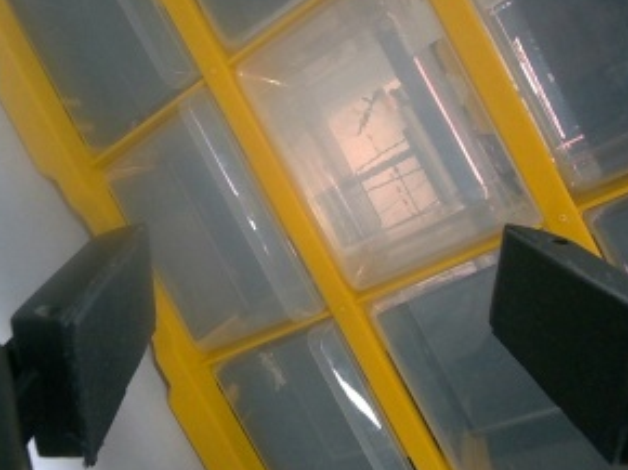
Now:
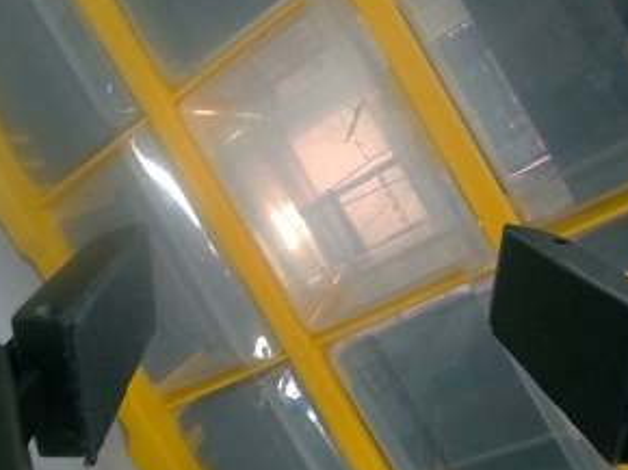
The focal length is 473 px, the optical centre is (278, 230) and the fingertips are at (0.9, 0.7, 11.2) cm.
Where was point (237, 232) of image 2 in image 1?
[288, 195]
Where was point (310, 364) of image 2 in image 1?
[352, 322]
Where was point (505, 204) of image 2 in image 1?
[555, 171]
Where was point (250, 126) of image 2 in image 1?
[295, 96]
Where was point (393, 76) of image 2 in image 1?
[443, 46]
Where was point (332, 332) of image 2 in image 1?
[374, 291]
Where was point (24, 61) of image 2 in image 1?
[83, 25]
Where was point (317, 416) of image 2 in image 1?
[358, 375]
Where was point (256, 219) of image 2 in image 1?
[305, 184]
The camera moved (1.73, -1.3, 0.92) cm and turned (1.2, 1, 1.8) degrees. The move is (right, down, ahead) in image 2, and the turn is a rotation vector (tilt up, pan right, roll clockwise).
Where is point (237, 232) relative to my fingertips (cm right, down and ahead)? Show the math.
Same point in image 1: (288, 195)
Lens distortion: small
With the camera's turn undone = (288, 195) rotated by (-1.2, -1, -1.8) degrees = (279, 205)
Shift in x = 279 - 237 = 42 px
Pixels from centre = 279 - 278 = 1 px
Depth = (focal length × move right - pixels from centre × move ahead) / shift = (473 × 1.73 - 1 × 0.92) / 42 = (818.29 - 0.92) / 42 = 817.37 / 42 = 19.5 cm
Right of the camera = (x - centre x) × depth / focal length = (237 - 278) × 19.5 / 473 = -1.7 cm
Down from the camera = (y - centre y) × depth / focal length = (232 - 230) × 19.5 / 473 = 0.1 cm
Offset = (right, down, depth) - fingertips = (-1.7, 0.1, 19.5) - (0.9, 0.7, 11.2) = (-2.6, -0.6, 8.3) cm
Would the fingertips close on that exact spot? no
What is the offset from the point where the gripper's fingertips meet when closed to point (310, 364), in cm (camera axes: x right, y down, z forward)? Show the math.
Same point in image 1: (352, 322)
Lens distortion: small
With the camera's turn undone = (352, 322) rotated by (-1.2, -1, -1.8) degrees = (347, 330)
Shift in x = 347 - 310 = 37 px
Pixels from centre = 347 - 278 = 69 px
Depth = (focal length × move right - pixels from centre × move ahead) / shift = (473 × 1.73 - 69 × 0.92) / 37 = (818.29 - 63.48) / 37 = 754.81 / 37 = 20.4 cm
Right of the camera = (x - centre x) × depth / focal length = (310 - 278) × 20.4 / 473 = 1.4 cm
Down from the camera = (y - centre y) × depth / focal length = (364 - 230) × 20.4 / 473 = 5.8 cm
Offset = (right, down, depth) - fingertips = (1.4, 5.8, 20.4) - (0.9, 0.7, 11.2) = (0.5, 5.1, 9.2) cm
Would the fingertips close on that exact spot? no
